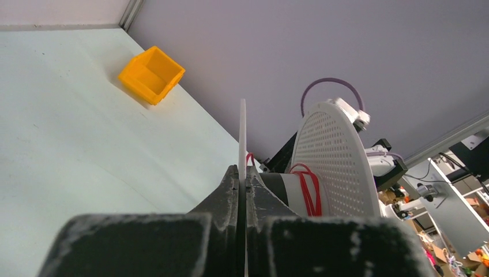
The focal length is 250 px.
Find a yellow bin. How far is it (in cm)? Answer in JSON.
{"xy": [151, 73], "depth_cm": 80.4}
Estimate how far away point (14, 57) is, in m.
0.523
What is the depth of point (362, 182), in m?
0.138
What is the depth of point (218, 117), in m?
0.954
